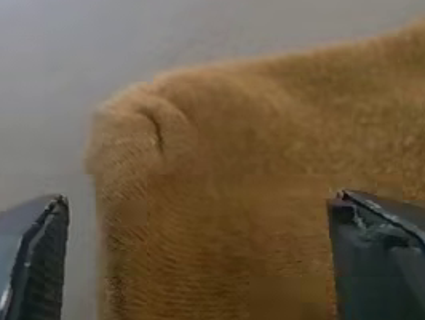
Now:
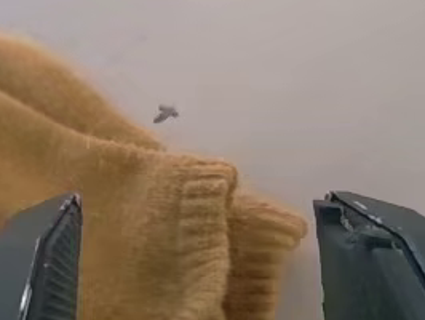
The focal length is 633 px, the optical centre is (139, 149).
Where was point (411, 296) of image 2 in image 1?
on the gripper
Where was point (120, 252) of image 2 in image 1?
moved
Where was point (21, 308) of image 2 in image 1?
on the gripper
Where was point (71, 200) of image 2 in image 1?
on the gripper
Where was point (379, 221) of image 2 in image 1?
on the gripper
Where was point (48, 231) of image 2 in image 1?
on the gripper
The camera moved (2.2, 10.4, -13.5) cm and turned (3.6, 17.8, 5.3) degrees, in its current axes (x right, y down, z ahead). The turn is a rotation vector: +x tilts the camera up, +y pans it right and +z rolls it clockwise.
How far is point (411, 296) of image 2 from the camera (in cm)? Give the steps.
Same point in image 1: it moves with the camera, so can't triangulate
Depth by eye ≈ 6.8 cm
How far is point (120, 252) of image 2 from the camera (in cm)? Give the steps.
Same point in image 1: it moved, so can't triangulate
Depth by eye ≈ 14.9 cm
